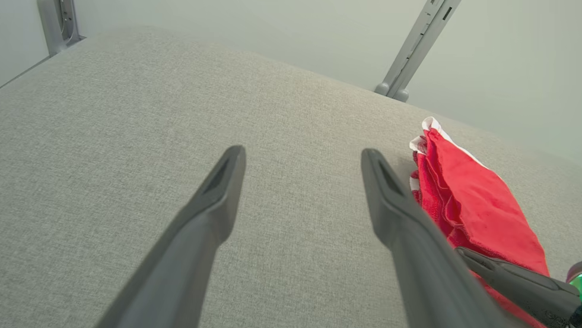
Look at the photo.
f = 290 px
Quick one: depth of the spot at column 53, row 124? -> The camera is 28.4 centimeters from the spot at column 53, row 124.
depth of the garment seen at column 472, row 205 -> About 29.1 centimeters.
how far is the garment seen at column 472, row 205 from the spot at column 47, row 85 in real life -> The distance is about 48.7 centimeters.
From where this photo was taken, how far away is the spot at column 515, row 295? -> It's 20.2 centimeters away.
